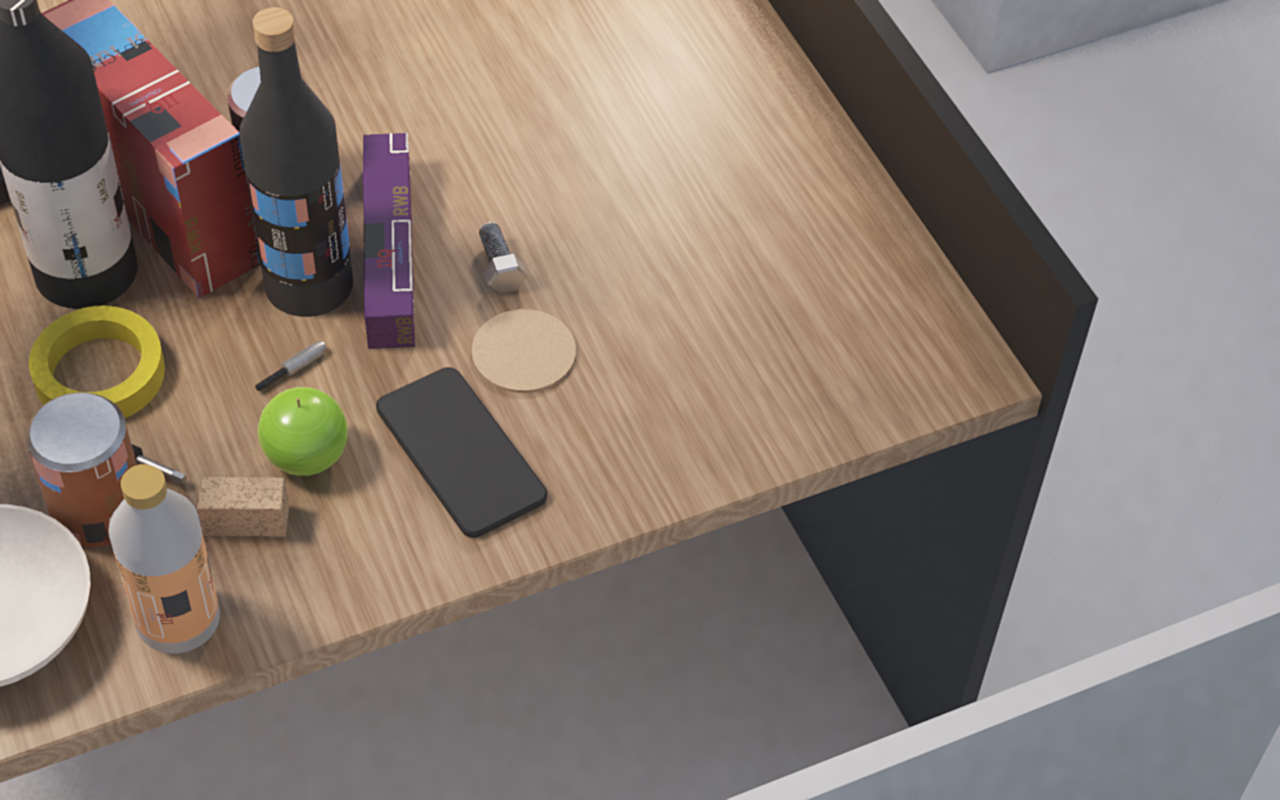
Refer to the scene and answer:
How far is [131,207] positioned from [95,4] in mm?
174

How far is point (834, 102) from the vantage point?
6.667 feet

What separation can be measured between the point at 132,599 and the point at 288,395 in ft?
0.702

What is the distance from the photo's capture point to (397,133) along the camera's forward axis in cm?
193.1

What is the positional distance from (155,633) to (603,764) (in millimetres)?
809

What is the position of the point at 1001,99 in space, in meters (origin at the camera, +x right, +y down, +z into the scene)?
(0.492, -0.409, 2.978)

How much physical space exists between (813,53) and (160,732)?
1006mm

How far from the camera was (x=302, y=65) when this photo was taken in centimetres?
204.1

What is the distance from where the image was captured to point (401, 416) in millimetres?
1783

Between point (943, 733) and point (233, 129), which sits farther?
point (233, 129)

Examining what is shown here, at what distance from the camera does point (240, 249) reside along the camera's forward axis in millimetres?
1857

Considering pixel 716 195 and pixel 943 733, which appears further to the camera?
pixel 716 195

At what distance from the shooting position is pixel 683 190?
1.958m

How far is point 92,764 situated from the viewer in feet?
7.616

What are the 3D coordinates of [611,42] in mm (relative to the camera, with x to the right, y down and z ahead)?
(-27, -339, 2072)

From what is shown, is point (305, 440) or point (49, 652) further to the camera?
point (305, 440)

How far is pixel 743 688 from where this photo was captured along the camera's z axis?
240.2 cm
